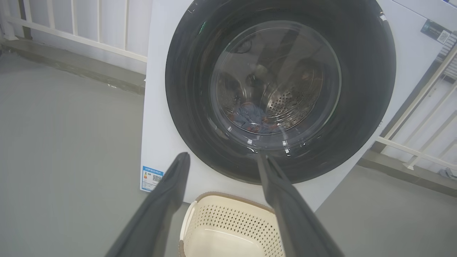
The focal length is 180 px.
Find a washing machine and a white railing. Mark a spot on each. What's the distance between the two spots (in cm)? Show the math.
Washing machine: at (283, 77), depth ≈ 40.6 cm
White railing: at (86, 41), depth ≈ 114.7 cm
Offset across the image ≈ 121.8 cm
Depth offset = 114.7 - 40.6 = 74.1 cm
Distance = √(offset across the image² + depth offset²) = √(121.8² + 74.1²) = 142.6 cm
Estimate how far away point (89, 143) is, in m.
0.74
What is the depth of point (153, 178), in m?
0.57
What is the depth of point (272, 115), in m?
0.46
